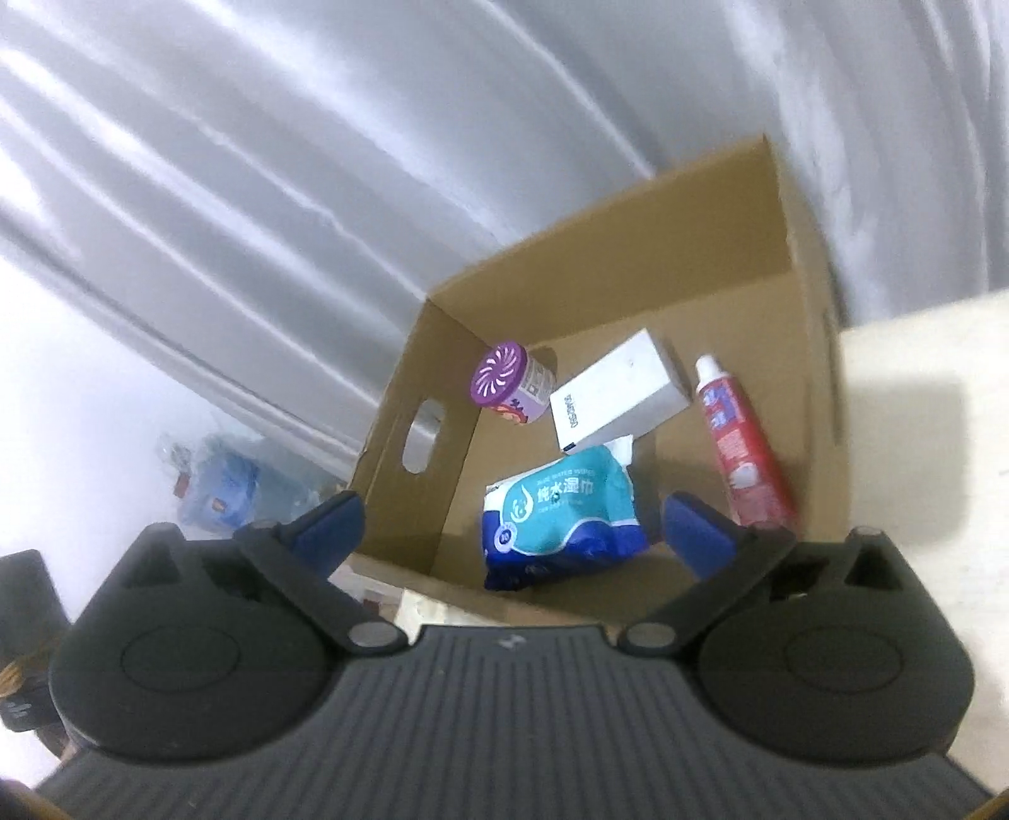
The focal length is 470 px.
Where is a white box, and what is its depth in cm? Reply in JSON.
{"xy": [632, 388], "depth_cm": 33.9}
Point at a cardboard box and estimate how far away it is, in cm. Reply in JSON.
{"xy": [712, 257], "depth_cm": 34.1}
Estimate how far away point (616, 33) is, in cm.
30.0
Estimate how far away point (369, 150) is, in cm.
42.6
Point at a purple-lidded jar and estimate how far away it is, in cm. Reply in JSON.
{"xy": [509, 383], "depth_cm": 43.5}
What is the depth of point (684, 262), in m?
0.358
